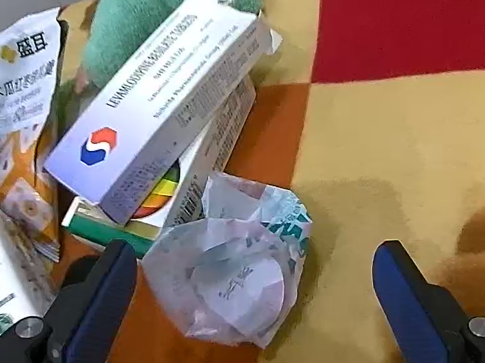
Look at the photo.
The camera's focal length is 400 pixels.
Prompt: How wide must the gripper open to fit around the plastic bag at <225, 279>? Measure in centimeters.
Response: 5.0cm.

